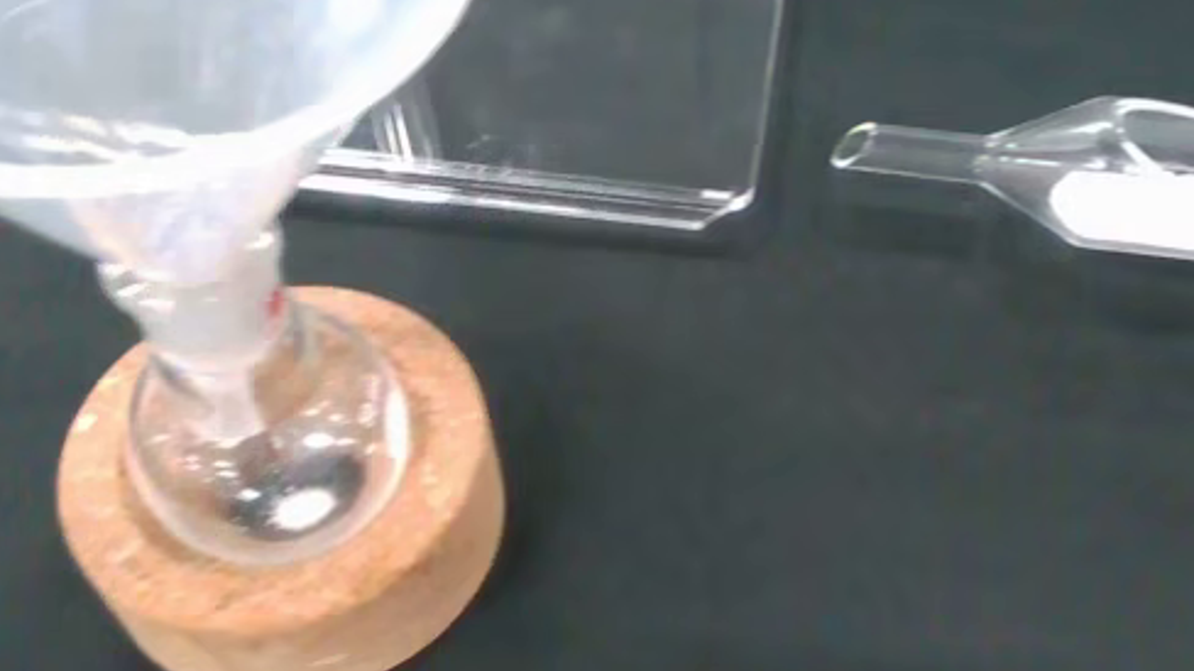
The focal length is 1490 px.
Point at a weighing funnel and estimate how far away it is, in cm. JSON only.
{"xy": [1129, 179], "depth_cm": 36.5}
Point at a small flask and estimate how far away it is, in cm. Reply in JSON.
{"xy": [250, 444], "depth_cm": 26.3}
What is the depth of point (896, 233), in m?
0.367
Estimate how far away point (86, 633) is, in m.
0.302
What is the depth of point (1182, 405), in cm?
34.1
